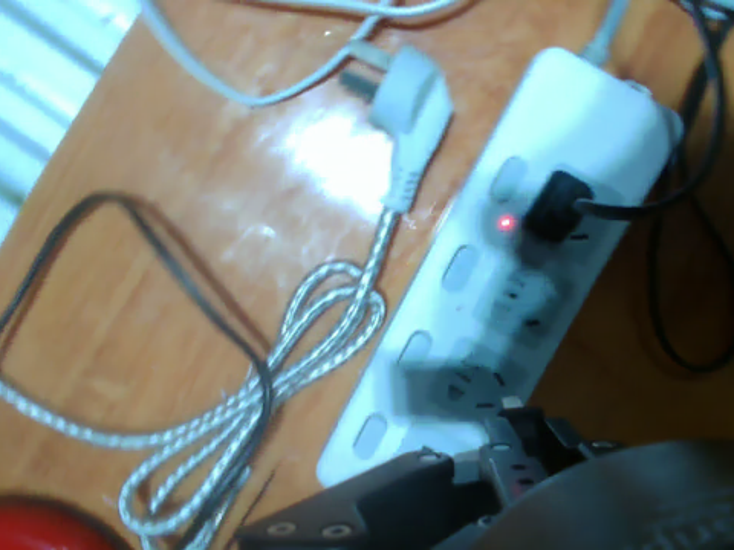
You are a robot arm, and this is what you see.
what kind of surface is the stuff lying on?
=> brown wood-look surface
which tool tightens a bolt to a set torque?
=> a torque wrench
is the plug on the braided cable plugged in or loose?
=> loose, not plugged in
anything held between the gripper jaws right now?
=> nothing that I can see
Let me know whether the loose white plug at pixel (415, 107) is farther from the camera than 0.15m. Yes or no?
=> yes
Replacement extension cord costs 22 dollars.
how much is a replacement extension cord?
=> 22 dollars
